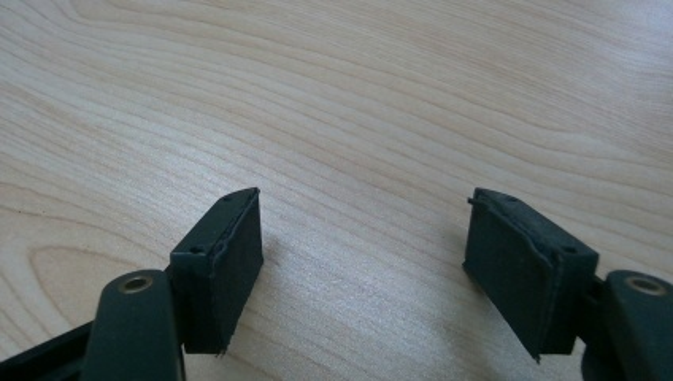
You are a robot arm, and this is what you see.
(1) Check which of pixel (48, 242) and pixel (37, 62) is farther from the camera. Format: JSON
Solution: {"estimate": "pixel (37, 62)"}
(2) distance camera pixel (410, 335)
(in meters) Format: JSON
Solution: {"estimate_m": 0.096}
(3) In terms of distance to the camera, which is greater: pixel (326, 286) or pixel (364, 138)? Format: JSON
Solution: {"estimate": "pixel (364, 138)"}
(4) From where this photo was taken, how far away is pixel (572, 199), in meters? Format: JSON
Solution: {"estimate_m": 0.117}
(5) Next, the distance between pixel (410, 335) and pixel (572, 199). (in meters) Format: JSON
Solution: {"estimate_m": 0.074}
